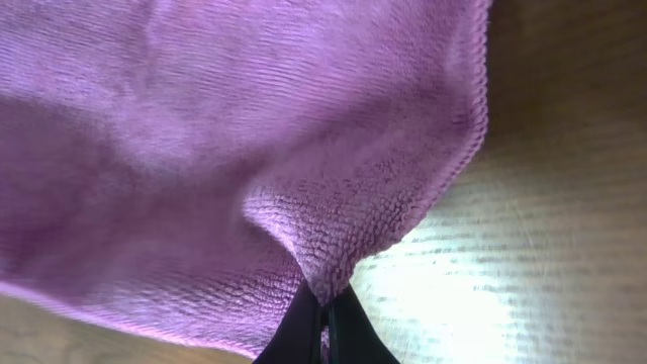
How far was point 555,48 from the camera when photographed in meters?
0.094

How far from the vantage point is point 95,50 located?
165mm

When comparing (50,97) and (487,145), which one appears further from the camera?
(50,97)

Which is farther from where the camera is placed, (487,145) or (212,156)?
(212,156)

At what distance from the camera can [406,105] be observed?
117 millimetres

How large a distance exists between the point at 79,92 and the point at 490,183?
0.662ft

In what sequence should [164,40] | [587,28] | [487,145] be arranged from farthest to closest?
[164,40]
[487,145]
[587,28]

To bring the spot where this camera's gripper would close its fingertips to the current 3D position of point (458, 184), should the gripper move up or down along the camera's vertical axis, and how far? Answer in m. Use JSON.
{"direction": "up", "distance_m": 0.033}

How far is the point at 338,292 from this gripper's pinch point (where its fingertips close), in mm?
17

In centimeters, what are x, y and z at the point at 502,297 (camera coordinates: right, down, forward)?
(6.7, 4.3, 12.0)

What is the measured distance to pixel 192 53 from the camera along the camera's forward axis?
5.85 inches

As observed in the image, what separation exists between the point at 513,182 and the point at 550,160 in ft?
0.041

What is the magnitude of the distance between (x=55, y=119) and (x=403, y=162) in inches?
7.25

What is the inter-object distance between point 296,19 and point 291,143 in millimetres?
48

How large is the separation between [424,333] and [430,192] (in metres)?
0.073

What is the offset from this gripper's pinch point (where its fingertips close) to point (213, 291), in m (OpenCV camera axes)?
(-0.039, 0.006, 0.026)

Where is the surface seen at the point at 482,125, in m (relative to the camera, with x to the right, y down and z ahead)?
(0.052, -0.018, 0.106)

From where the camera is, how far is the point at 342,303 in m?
0.074

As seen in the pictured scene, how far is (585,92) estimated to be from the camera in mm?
93

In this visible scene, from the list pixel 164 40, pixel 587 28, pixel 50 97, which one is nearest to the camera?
pixel 587 28

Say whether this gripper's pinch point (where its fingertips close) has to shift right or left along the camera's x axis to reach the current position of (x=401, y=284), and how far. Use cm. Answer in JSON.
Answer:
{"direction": "right", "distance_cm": 3.5}

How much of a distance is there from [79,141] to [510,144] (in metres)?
0.203

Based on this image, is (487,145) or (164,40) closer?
(487,145)

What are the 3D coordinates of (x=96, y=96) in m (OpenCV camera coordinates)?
(-0.118, -0.044, 0.171)

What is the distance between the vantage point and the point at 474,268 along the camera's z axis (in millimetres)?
123

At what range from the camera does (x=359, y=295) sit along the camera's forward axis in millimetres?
154

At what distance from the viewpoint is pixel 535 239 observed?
0.361 ft
